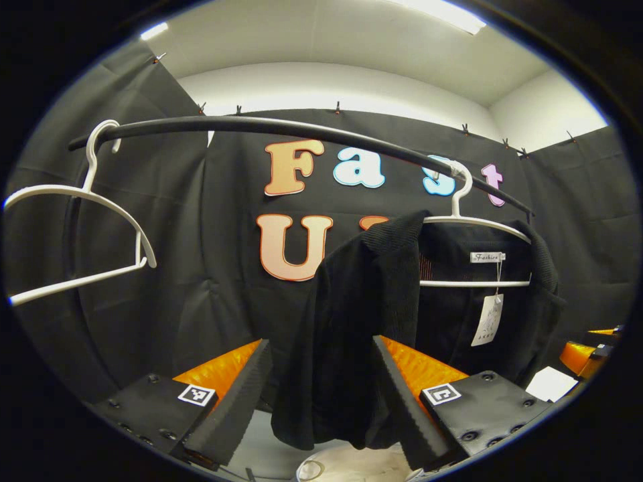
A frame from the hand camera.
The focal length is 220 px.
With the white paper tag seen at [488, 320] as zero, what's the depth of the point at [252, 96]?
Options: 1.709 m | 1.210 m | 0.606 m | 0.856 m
0.856 m
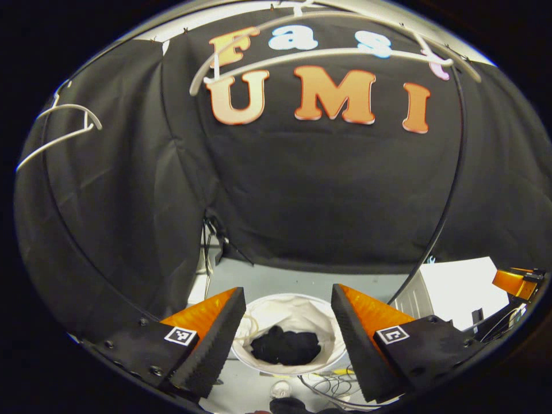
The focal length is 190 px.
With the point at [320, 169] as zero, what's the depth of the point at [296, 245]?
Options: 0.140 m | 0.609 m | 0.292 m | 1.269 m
0.292 m
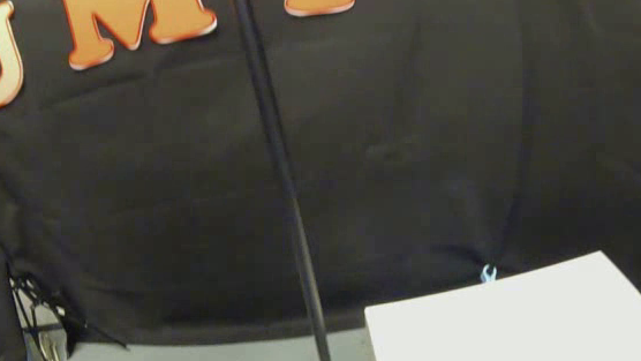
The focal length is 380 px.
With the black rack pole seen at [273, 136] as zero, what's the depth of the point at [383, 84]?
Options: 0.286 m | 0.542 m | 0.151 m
0.542 m
